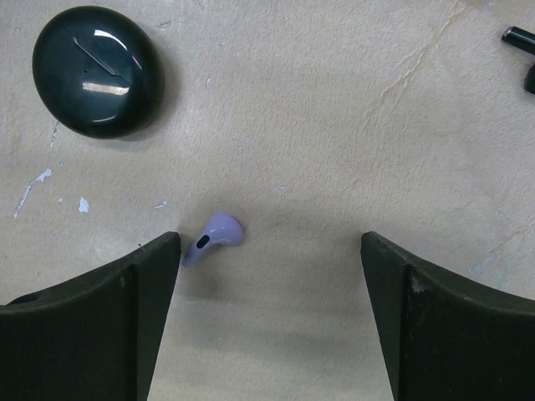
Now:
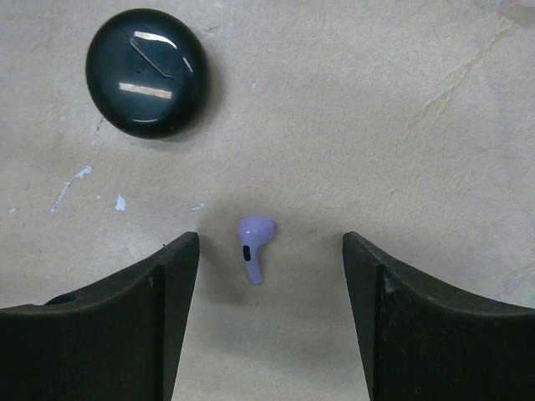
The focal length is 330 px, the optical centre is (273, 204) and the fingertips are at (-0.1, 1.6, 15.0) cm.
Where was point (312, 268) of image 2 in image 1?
[279, 261]
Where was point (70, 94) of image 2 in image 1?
[24, 97]
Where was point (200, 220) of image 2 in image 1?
[164, 218]
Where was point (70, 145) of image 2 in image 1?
[28, 149]
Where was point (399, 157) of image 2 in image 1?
[360, 146]
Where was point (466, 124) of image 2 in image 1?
[424, 109]
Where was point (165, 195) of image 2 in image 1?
[128, 194]
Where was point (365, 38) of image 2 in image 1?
[318, 27]
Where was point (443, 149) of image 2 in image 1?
[403, 136]
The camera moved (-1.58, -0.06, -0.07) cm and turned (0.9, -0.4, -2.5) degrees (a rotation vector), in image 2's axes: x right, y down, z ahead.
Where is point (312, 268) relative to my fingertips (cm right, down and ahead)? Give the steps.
Match in image 1: (279, 261)
Lens distortion: small
Corrected for the turn = (279, 261) rotated by (-0.9, 0.4, 2.5) degrees = (279, 267)
Disparity in x = 279 - 312 = -33 px
Pixels from centre = 279 - 273 = 6 px
Depth = (focal length * move right - pixels from centre * move ahead) / disparity = (330 * (-1.58) - 6 * (-0.07)) / (-33) = (-521.4 - (-0.42)) / (-33) = -520.98 / (-33) = 15.8 cm
Right of the camera = (x - centre x) * depth / focal length = (312 - 273) * 15.8 / 330 = 1.9 cm
Down from the camera = (y - centre y) * depth / focal length = (268 - 204) * 15.8 / 330 = 3.1 cm
Offset = (right, down, depth) - fingertips = (1.9, 3.1, 15.8) - (-0.1, 1.6, 15.0) = (2.0, 1.5, 0.8) cm
If I closed now, would that point be between the fingertips? maybe
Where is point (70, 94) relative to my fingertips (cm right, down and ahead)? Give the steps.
Match in image 1: (24, 97)
Lens distortion: small
Corrected for the turn = (24, 97) rotated by (-0.9, 0.4, 2.5) degrees = (34, 93)
Disparity in x = 34 - 70 = -36 px
Pixels from centre = 34 - 273 = -239 px
Depth = (focal length * move right - pixels from centre * move ahead) / disparity = (330 * (-1.58) - (-239) * (-0.07)) / (-36) = (-521.4 - 16.73) / (-36) = -538.13 / (-36) = 14.9 cm
Right of the camera: about -9.3 cm
Down from the camera: about -5.1 cm
Offset = (right, down, depth) - fingertips = (-9.3, -5.1, 14.9) - (-0.1, 1.6, 15.0) = (-9.2, -6.7, -0.1) cm
If I closed now, would that point be between the fingertips? no
